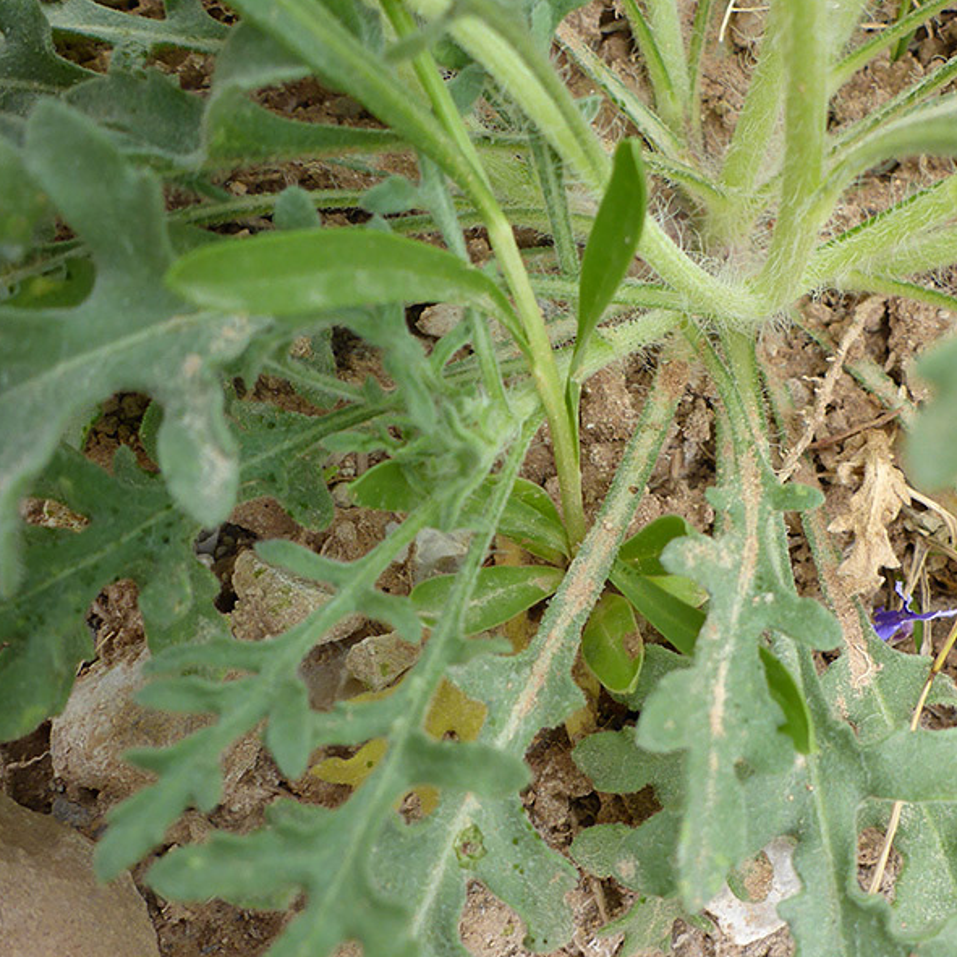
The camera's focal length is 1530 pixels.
> Could you tell me how long the young seedling leaf located at x=329, y=274 is in the real world? Answer in millimeters. Roughly is fine.
35
> How long is the dried brown leaf located at x=870, y=514? Answer in millimeters. Roughly is fine.
26
> Quick check: width of the dried brown leaf located at x=870, y=514? Answer in millimeters. Roughly is fine.
10
> Find the distance between the dried brown leaf located at x=870, y=514 and the camera. Answer in millimeters. Roughly is fine.
245
> What would you say the width of the green lobed leaf located at x=731, y=680 is? Answer in millimeters. Roughly is fine.
22
> width of the young seedling leaf located at x=329, y=274? Answer in millimeters. Roughly is fine.
9
> So which is further, the yellow plant fragment located at x=436, y=724 or the young seedling leaf located at x=329, y=274?
yellow plant fragment
> depth from camera for the green lobed leaf located at x=731, y=680
Answer in millimeters. Roughly is fine.
193
